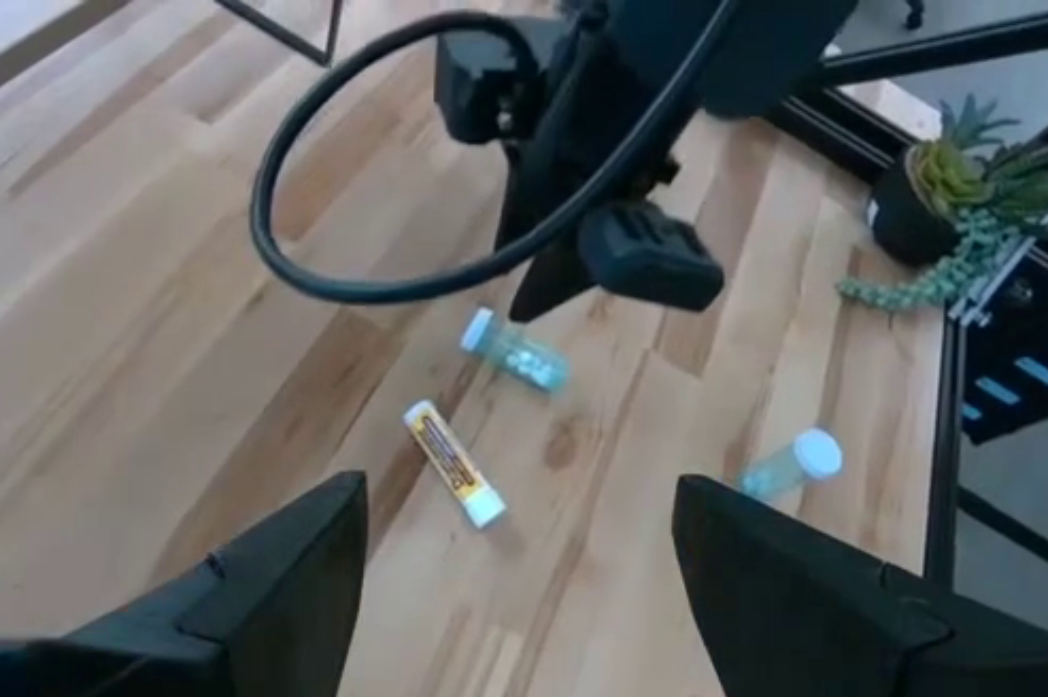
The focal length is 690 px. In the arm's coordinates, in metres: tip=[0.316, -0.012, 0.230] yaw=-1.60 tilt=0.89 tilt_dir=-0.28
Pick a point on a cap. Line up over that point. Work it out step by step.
Cap: pixel (819, 457)
Going straight down, the gripper lands at: (339, 676)
Error right in the image ~ 0.246 m
Error up in the image ~ 0.114 m
Image right, in the arm's axes = (cos(yaw), sin(yaw)) = (cos(-1.60), sin(-1.60)) = (-0.029, -1.000)
Image up, in the arm's axes = (-sin(yaw), cos(yaw)) = (1.000, -0.029)
Move = error right * image right + error up * image up = 0.246 * (-0.029, -1.000) + 0.114 * (1.000, -0.029) = (0.107, -0.249) m
Goal = tip + move = (0.316, -0.012) + (0.107, -0.249) = (0.423, -0.261) m
Length of the move = sqrt(0.107**2 + (-0.249)**2) = 0.271 m
Lined up to begin with (within 0.02 m)? 0.271 >= 0.02, so no
